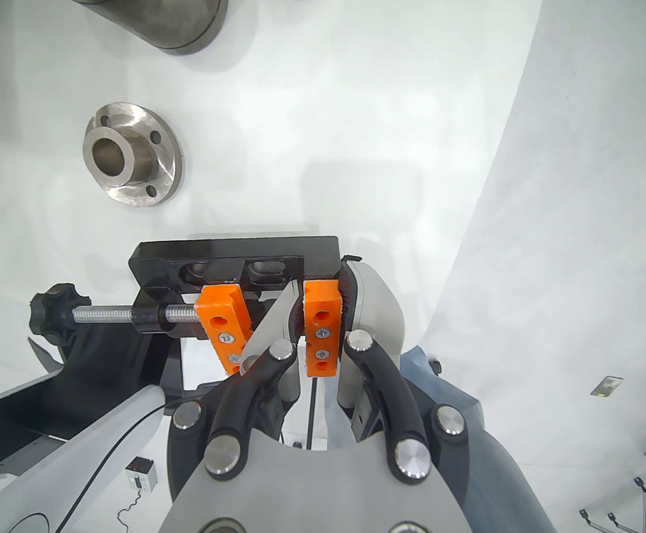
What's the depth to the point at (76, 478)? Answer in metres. The camera is 0.311m from the point at (76, 478).
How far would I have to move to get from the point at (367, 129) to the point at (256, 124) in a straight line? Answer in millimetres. I'd say 63mm.
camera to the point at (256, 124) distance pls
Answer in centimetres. The point at (256, 124) sits about 14.1cm away.
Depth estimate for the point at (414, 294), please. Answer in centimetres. Roughly 18.1cm from the viewpoint.
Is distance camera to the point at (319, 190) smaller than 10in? Yes
